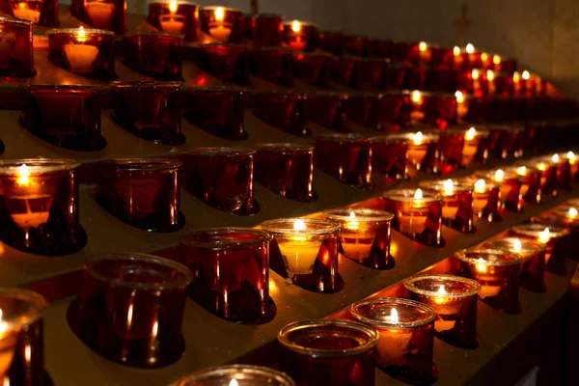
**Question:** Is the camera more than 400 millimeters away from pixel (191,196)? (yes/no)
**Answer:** yes

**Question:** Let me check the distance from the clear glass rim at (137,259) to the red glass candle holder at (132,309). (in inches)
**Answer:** 2.2

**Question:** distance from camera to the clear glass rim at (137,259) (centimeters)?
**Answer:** 65.5

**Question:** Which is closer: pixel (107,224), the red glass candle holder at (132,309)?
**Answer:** red glass candle holder at (132,309)

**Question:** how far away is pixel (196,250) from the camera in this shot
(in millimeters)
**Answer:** 690

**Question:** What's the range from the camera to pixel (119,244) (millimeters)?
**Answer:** 706

